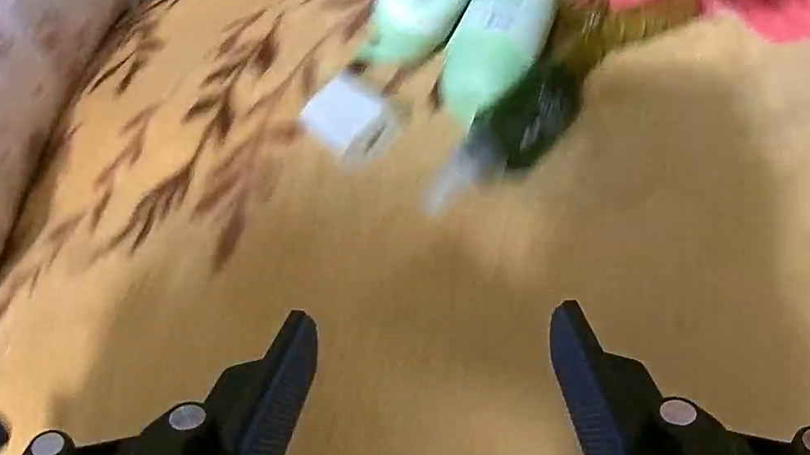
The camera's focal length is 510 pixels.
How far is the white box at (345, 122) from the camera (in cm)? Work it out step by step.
True size ≈ 4.1 cm
Endpoints: (327, 148), (369, 90)
Size in pixels = √((369 - 327)² + (148 - 90)²) = 72 px
Depth = focal length × true size / size in pixels = 510 × 4.1 / 72 = 29.0 cm
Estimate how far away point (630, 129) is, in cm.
21.6
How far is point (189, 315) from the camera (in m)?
0.222
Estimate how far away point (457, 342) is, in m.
0.166
